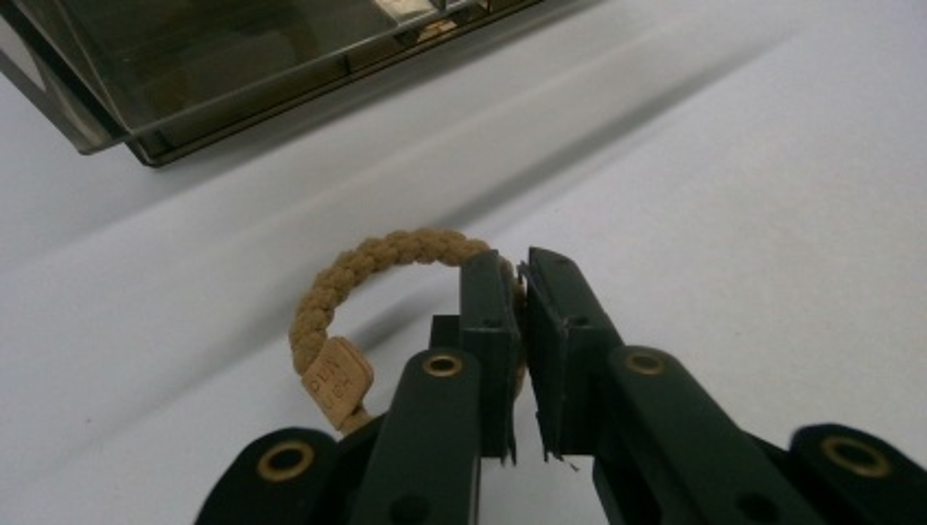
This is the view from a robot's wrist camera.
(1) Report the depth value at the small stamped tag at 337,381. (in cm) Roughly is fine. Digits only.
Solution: 9
